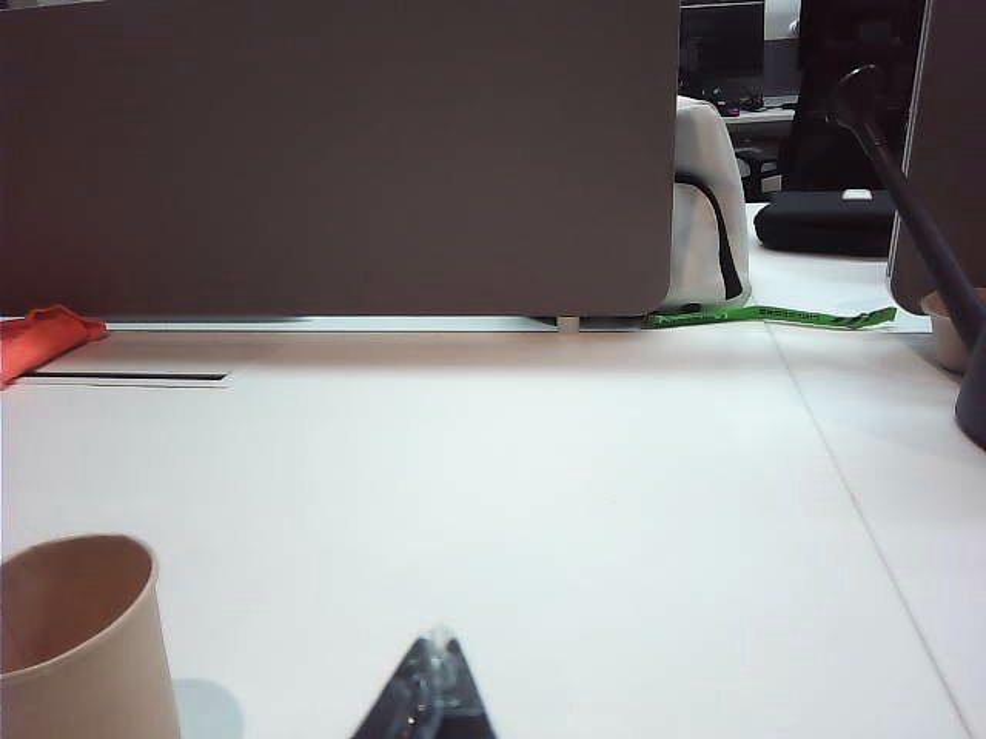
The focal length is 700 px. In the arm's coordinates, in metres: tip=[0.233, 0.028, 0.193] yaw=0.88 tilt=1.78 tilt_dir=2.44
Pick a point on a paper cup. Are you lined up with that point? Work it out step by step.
Paper cup: at (83, 676)
Where the gripper would land if it went straight down: below the picture
Gap right in the picture ~ -0.135 m
Gap up in the picture ~ 0.100 m
Picture right, in the arm's axes = (cos(yaw), sin(yaw)) = (cos(0.88), sin(0.88)) = (0.637, 0.771)
Picture up, in the arm's axes = (-sin(yaw), cos(yaw)) = (-0.771, 0.637)
Move = gap right * picture right + gap up * picture up = -0.135 * (0.637, 0.771) + 0.100 * (-0.771, 0.637) = (-0.163, -0.040) m
Target = tip + move = (0.233, 0.028) + (-0.163, -0.040) = (0.070, -0.012) m
Distance to move = sqrt((-0.163)**2 + (-0.040)**2) = 0.168 m
Lined up (within 0.02 m)? 0.168 >= 0.02, so no
